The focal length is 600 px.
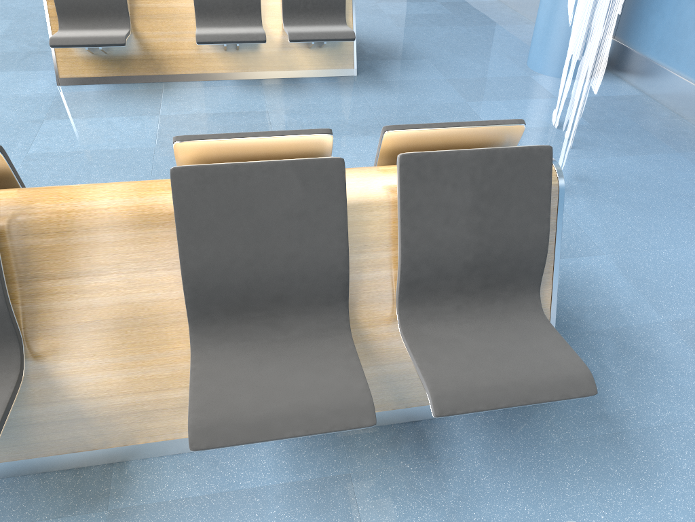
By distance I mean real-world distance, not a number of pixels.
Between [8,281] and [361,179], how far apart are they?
1.06 meters

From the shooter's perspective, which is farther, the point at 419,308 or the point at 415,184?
the point at 419,308

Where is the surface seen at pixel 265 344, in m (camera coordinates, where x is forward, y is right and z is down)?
(1.83, -0.25, 0.25)

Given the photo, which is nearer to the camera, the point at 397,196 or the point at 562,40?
the point at 397,196

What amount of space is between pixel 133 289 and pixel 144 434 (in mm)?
487

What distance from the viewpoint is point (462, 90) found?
4.69 m

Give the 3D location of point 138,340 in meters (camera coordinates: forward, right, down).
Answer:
(1.83, -0.63, 0.24)

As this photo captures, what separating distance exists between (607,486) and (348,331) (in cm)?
96

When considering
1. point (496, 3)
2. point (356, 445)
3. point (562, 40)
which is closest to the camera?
point (356, 445)

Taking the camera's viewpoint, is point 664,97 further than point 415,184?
Yes

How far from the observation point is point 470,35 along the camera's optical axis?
5920 mm

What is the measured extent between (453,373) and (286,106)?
9.99 ft

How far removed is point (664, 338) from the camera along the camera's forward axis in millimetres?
2481

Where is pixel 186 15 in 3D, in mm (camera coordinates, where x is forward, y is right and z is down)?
(4512, -1208, -1839)

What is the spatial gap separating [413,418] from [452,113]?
9.13 feet

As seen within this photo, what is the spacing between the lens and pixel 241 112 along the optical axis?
420 cm

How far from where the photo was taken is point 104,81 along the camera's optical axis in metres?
4.53

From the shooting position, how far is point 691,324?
2559mm

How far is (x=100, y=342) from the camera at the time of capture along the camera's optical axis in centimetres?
181

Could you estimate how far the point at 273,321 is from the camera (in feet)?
6.09

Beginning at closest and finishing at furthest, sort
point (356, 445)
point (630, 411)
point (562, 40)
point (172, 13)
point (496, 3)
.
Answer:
point (356, 445), point (630, 411), point (172, 13), point (562, 40), point (496, 3)

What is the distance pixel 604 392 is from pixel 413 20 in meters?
5.05

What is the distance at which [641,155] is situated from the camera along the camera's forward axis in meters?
3.87
